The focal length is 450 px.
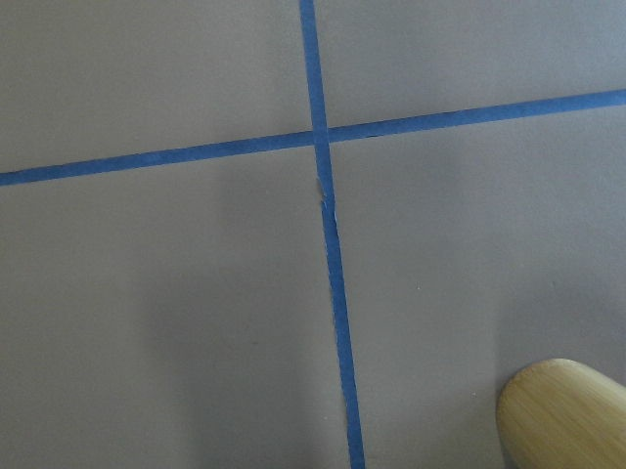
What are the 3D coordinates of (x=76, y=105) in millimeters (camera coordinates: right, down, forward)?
(-171, -93, 326)

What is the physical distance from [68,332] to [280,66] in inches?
9.64

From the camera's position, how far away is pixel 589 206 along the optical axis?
0.307m

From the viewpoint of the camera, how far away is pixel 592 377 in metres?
0.275

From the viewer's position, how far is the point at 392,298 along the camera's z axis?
1.034 ft

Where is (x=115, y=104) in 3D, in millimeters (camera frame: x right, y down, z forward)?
(-142, -93, 324)

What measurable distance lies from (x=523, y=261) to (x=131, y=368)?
0.941ft

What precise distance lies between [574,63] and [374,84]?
136 millimetres

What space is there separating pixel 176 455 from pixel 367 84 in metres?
0.297

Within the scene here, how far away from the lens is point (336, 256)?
317 millimetres

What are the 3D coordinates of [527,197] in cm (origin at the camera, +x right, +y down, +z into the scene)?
(14.6, -2.4, 30.9)

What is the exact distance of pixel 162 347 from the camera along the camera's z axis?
0.325m

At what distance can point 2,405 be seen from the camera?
332mm

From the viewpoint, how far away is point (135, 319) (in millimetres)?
326

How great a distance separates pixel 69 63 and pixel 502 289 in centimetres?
34.6

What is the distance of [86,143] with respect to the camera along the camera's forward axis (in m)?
0.326

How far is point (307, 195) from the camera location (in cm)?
31.8

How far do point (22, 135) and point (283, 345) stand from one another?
9.57 inches
